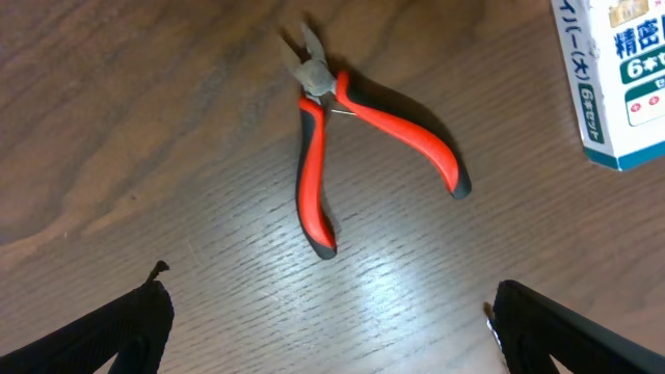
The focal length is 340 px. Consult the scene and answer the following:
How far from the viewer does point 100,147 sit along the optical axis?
0.537 ft

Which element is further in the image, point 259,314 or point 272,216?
point 259,314

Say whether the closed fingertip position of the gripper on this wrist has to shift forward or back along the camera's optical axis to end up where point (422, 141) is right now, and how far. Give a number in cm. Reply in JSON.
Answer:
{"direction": "forward", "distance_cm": 5.1}

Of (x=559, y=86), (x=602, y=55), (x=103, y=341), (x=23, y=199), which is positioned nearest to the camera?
(x=103, y=341)

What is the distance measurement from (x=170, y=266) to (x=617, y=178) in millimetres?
238

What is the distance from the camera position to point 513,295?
86 millimetres

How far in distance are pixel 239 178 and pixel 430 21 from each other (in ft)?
0.370

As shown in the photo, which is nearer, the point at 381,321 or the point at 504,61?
the point at 504,61

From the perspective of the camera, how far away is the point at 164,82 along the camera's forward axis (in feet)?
0.499

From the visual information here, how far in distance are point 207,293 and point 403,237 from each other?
4.61 inches

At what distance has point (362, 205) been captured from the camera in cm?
17.3

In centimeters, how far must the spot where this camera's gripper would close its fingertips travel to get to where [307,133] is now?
8.0

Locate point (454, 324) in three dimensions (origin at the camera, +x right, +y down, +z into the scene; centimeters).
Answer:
(7.5, 8.4, 20.1)

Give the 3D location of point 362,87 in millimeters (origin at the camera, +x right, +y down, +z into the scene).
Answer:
(15, -44, 151)

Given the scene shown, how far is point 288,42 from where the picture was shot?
145 mm

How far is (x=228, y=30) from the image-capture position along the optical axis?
0.471 feet

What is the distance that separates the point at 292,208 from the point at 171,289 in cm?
9.0

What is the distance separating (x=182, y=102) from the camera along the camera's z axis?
0.155 meters

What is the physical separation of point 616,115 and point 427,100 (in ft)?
0.246

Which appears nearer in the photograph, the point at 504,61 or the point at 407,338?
the point at 504,61

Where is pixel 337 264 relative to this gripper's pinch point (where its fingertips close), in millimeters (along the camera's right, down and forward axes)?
(4, 9, 92)

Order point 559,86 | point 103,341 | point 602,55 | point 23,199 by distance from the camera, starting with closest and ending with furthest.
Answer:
point 103,341 → point 602,55 → point 559,86 → point 23,199

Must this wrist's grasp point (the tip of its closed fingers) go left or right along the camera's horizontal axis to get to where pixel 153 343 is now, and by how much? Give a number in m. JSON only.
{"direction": "left", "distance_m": 0.045}

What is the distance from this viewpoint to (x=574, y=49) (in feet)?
0.453

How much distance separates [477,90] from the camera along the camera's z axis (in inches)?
5.96

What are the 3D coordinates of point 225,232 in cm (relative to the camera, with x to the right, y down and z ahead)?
(-5.5, 2.5, 18.0)

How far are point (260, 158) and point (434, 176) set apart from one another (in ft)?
0.282
